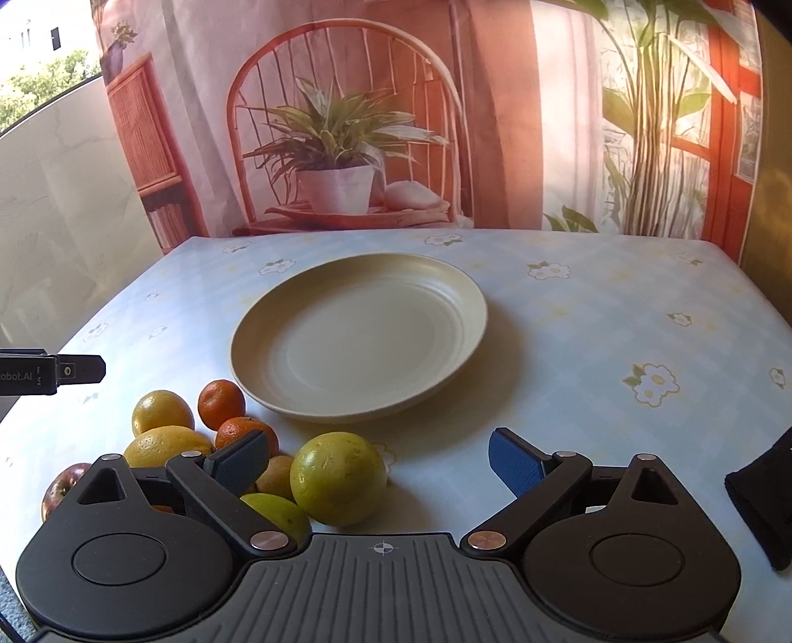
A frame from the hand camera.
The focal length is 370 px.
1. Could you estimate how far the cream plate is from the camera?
280 mm
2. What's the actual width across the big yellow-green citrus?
47 mm
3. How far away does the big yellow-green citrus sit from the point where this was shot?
157 mm
